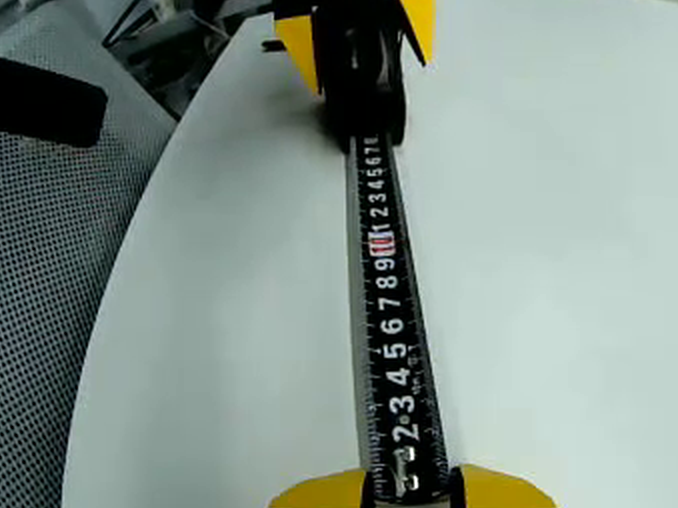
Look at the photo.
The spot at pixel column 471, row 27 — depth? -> approx. 13.6 in
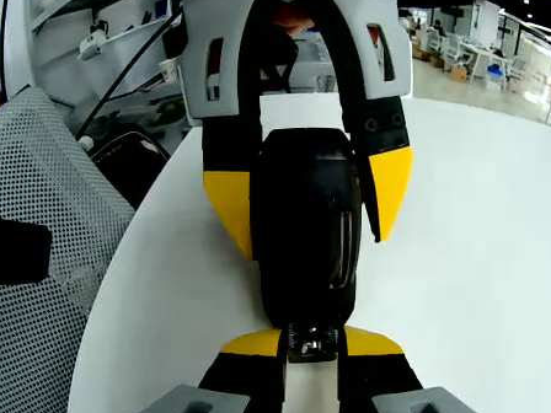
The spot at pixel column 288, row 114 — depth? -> approx. 14.6 in
